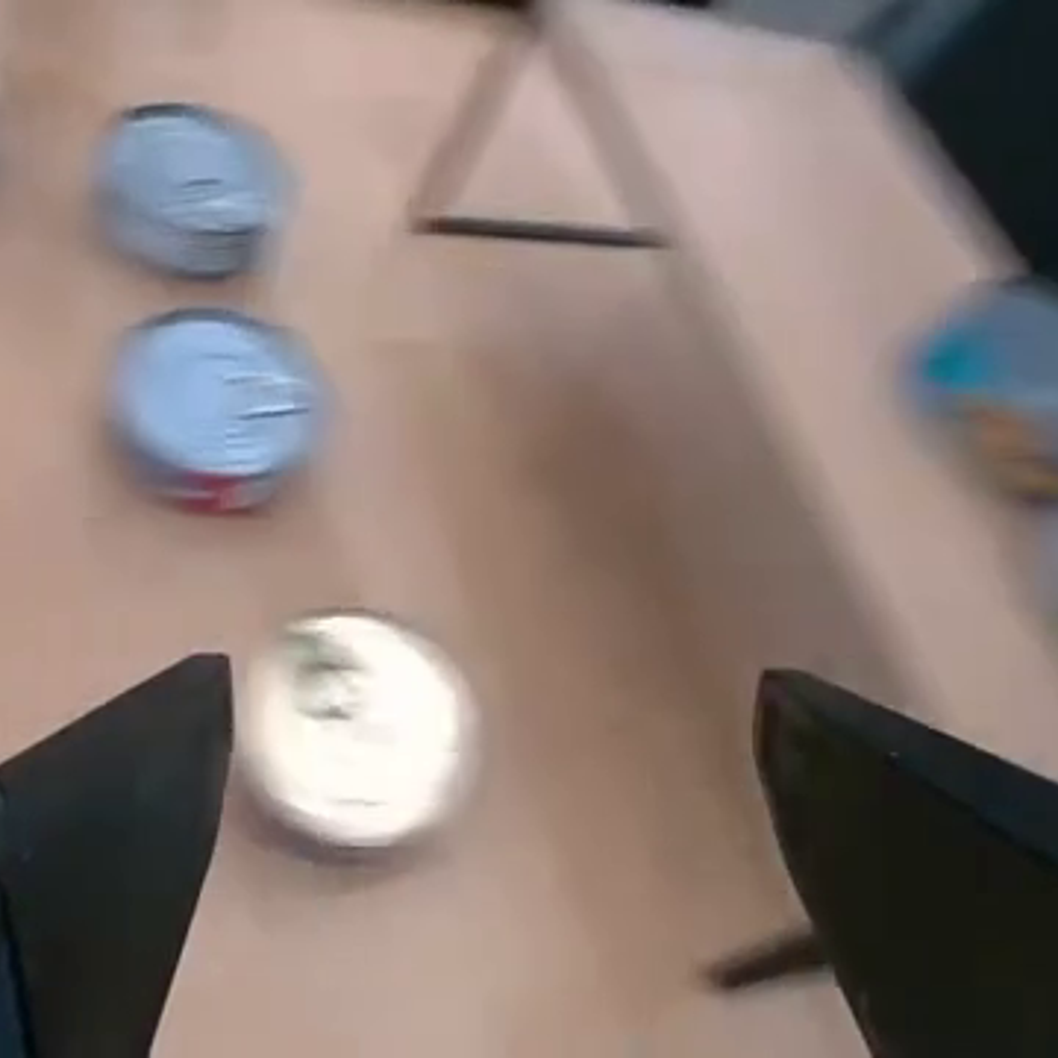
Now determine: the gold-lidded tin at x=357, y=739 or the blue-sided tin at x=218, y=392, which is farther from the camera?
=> The blue-sided tin.
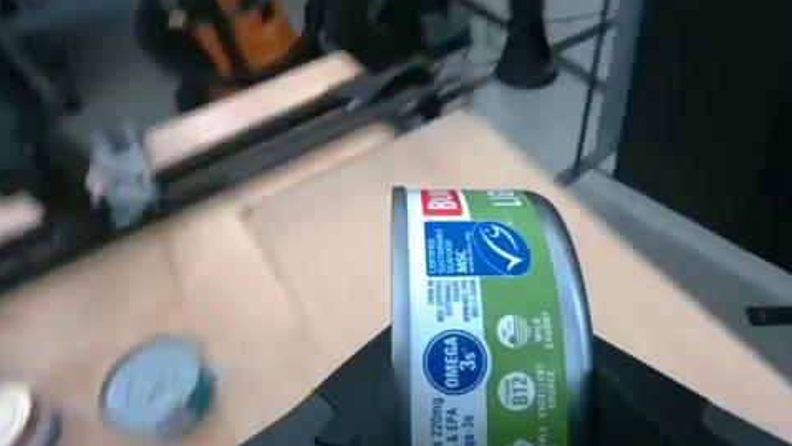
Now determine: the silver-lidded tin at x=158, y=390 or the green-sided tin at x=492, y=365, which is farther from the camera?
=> The silver-lidded tin.
